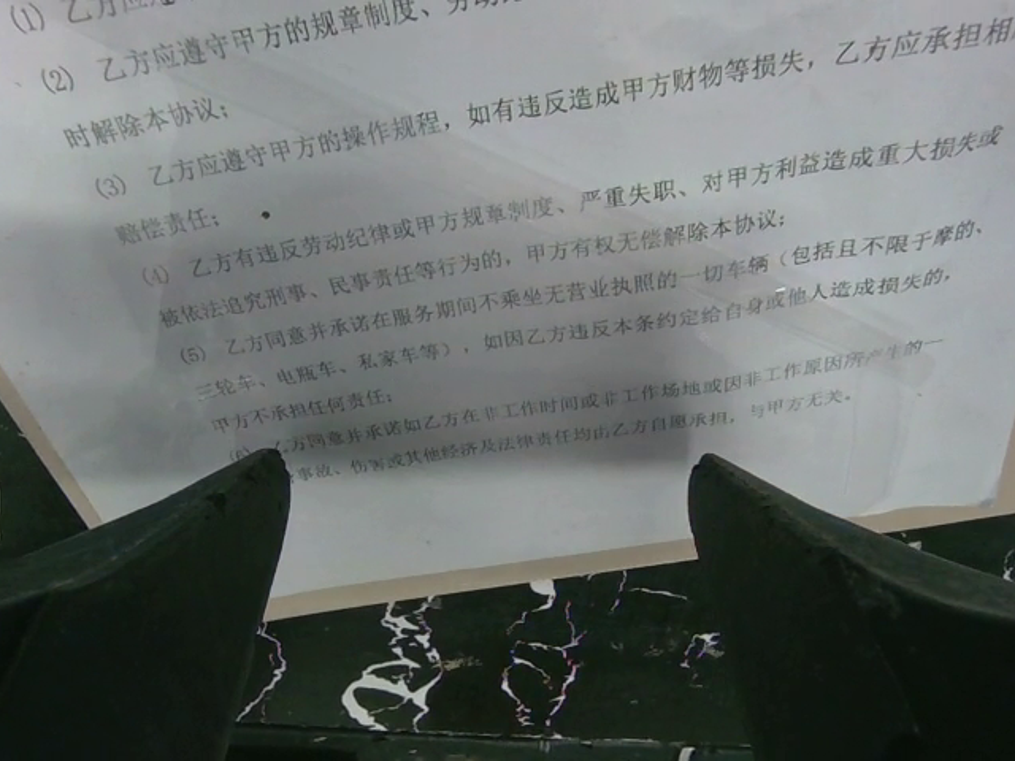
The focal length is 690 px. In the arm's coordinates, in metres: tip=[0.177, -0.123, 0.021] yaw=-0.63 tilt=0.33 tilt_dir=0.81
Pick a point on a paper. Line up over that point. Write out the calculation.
Paper: at (501, 252)
Spot straight below the gripper: (484, 450)
Gap right in the picture ≈ 0.002 m
Gap up in the picture ≈ 0.048 m
Picture right, in the arm's axes = (cos(yaw), sin(yaw)) = (cos(-0.63), sin(-0.63)) = (0.808, -0.589)
Picture up, in the arm's axes = (-sin(yaw), cos(yaw)) = (0.589, 0.808)
Move = gap right · picture right + gap up · picture up = 0.002 · (0.808, -0.589) + 0.048 · (0.589, 0.808) = (0.030, 0.038) m
New position = tip + move = (0.177, -0.123) + (0.030, 0.038) = (0.207, -0.085) m
Distance to move = √(0.030² + 0.038²) = 0.048 m
Lined up to begin with (within 0.02 m)? 0.048 ≥ 0.02, so no
